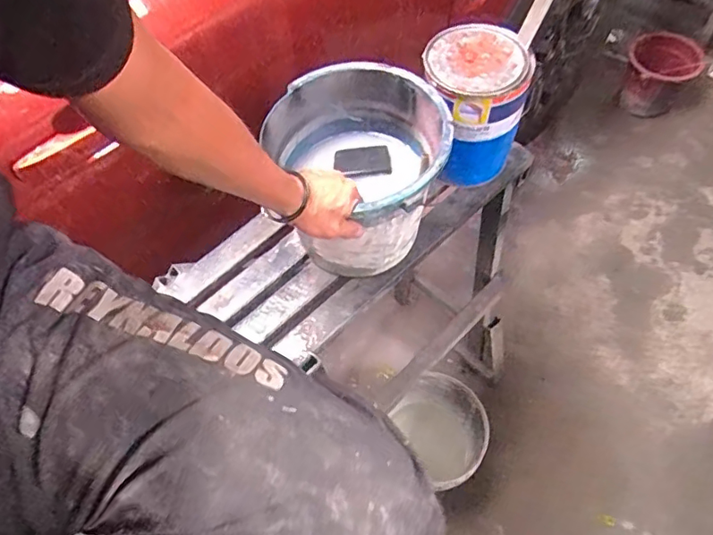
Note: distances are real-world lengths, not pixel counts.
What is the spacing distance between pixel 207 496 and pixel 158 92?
0.287 m

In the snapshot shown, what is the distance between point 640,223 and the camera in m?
2.087

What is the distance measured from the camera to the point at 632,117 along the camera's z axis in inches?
94.81

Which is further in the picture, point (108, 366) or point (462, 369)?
point (462, 369)

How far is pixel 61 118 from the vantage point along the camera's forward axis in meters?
0.799

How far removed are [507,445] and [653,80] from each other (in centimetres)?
159.7

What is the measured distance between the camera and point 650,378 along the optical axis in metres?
1.805

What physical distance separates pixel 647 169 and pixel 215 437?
2349 millimetres

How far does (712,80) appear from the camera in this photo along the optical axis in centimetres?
232.8

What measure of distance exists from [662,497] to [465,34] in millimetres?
1487

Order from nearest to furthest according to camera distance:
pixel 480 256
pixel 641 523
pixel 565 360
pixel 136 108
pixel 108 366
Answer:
pixel 108 366, pixel 136 108, pixel 480 256, pixel 641 523, pixel 565 360

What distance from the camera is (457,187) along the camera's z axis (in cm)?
97.3

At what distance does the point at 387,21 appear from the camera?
1.148 m

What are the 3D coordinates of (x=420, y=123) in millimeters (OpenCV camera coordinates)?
(95, -214, 840)

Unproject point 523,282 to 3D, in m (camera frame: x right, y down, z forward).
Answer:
(0.597, 0.058, 1.949)

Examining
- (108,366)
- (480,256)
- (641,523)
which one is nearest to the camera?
(108,366)

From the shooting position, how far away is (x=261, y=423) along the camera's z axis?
30.3 centimetres

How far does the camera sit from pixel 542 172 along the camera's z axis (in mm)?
2130

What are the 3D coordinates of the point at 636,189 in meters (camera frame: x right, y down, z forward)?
(1.094, -0.300, 2.172)

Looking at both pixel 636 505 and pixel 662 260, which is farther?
pixel 662 260

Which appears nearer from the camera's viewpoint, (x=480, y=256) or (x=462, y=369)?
(x=480, y=256)

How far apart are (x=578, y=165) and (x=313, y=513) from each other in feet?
6.785

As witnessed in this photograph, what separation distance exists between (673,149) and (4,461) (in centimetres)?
252.9
